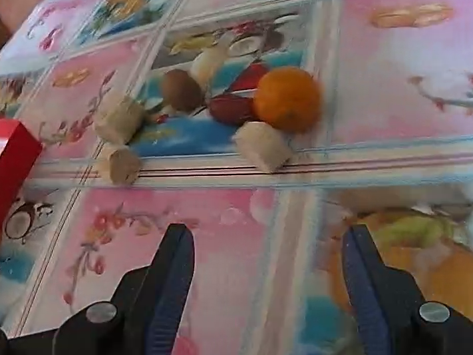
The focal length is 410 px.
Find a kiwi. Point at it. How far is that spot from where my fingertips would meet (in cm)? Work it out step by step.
Where the fingertips would meet: pixel (270, 240), depth ≈ 12.9 cm
Kiwi: pixel (181, 88), depth ≈ 22.8 cm
Forward = object depth - fingertip depth = 22.8 - 12.9 = 9.9 cm
Right of the fingertips ≈ -5.0 cm
Down from the fingertips ≈ -5.8 cm
Distance = √(forward² + right² + down²) = √(9.9² + (-5.0)² + (-5.8)²) = 12.5 cm
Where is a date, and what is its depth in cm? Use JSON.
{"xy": [231, 108], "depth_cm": 21.0}
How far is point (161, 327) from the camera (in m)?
0.081
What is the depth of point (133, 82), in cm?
28.4
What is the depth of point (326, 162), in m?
0.181
